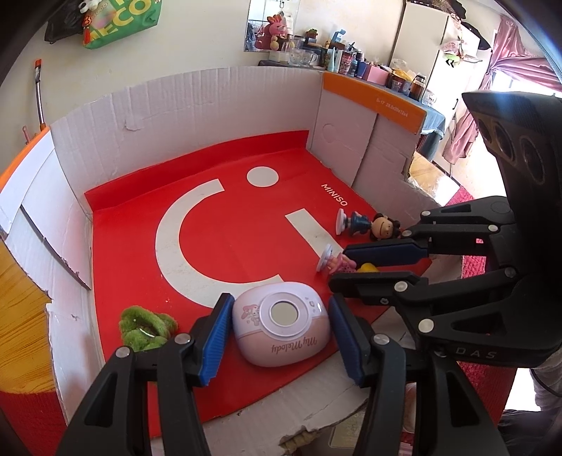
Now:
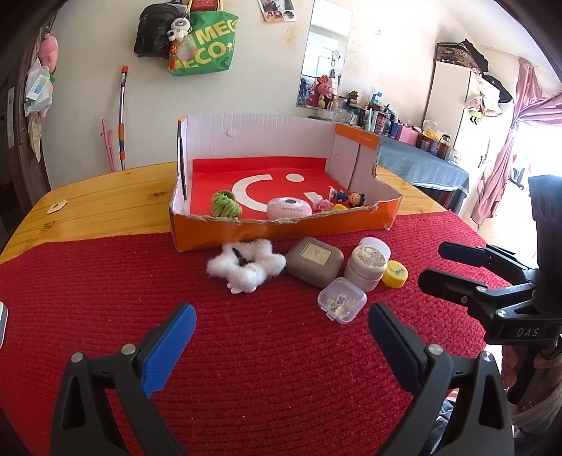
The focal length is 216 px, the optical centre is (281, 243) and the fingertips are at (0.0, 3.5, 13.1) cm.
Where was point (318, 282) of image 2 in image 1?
out of view
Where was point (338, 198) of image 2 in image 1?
[353, 230]
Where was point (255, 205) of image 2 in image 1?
[202, 290]
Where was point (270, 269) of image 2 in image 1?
out of view
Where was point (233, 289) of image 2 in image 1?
out of view
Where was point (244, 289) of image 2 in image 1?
out of view
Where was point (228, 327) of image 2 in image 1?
out of view
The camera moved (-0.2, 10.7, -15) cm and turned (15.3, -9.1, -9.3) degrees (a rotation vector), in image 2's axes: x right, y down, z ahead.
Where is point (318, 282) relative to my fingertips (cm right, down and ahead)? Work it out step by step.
In image 1: out of view, so can't triangulate
Estimated depth ≈ 17.6 cm
Right of the camera = (x − centre x) × depth ÷ focal length = (318 − 281) × 17.6 ÷ 216 = 3.0 cm
Down from the camera = (y − centre y) × depth ÷ focal length = (282 − 243) × 17.6 ÷ 216 = 3.2 cm
Offset = (right, down, depth) − fingertips = (3.0, 3.2, 17.6) − (0.0, 3.5, 13.1) = (3.0, -0.3, 4.5) cm
Between the fingers? no
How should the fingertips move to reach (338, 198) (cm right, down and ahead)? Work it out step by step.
In image 1: (353, 230)
Lens distortion: small
Without the rotation = (353, 230) rotated by (-15.3, 9.1, 9.3) degrees = (393, 306)
Shift in y = 306 − 198 = 108 px
Pixels from centre = 306 − 243 = 63 px
Depth = (focal length × move down − pixels from centre × move ahead) ÷ shift = (216 × 10.7 − 63 × (-15)) ÷ 108 = (2311.2 − (-945)) ÷ 108 = 3256.2 ÷ 108 = 30.1 cm
Right of the camera ≈ 8.3 cm
Down from the camera ≈ -6.5 cm
Offset = (right, down, depth) − fingertips = (8.3, -6.5, 30.1) − (0.0, 3.5, 13.1) = (8.3, -10.0, 17.0) cm
Between the fingers? no
